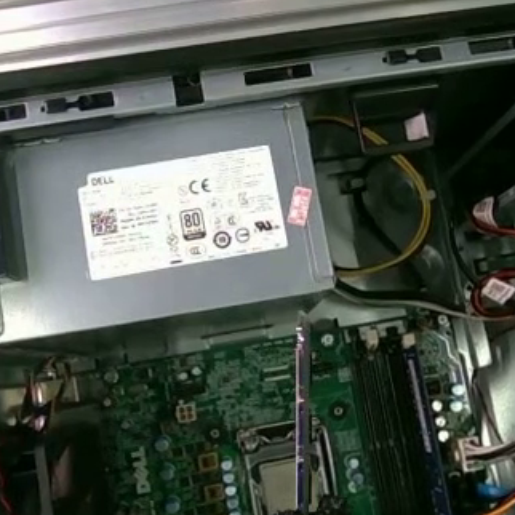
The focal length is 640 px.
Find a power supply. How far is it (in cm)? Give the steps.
Position in the image: (160, 224)
Edge pixels: (21, 242), (317, 202)
Size in the image = sqrt((317 - 21)^2 + (242 - 202)^2) = 299 px
Real size ≈ 11.7 cm
Distance from the camera = focal length * real size / size in the image = 640 * 11.7 / 299 = 25.0 cm
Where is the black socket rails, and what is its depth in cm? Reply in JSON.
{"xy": [386, 408], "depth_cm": 37.7}
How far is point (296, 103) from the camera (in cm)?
25.7
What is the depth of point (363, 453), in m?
0.379
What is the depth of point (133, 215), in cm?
24.9
